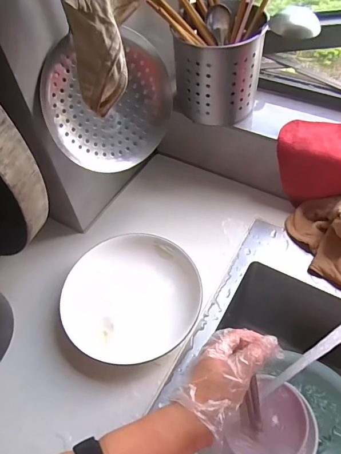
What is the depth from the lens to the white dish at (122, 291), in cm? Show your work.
Edge pixels: (59, 299), (202, 299)
Real size across the view ≈ 19.2 cm
Apparent size = 202 - 59 = 143 px
Focal length ≈ 350 px
Distance from the camera = focal length × real size / apparent size = 350 × 19.2 / 143 = 47.0 cm
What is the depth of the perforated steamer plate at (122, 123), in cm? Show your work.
Edge pixels: (122, 26), (121, 171)
Real size across the view ≈ 17.7 cm
Apparent size = √((122 - 121)² + (171 - 26)²) = 145 px
Distance from the camera = focal length × real size / apparent size = 350 × 17.7 / 145 = 42.7 cm
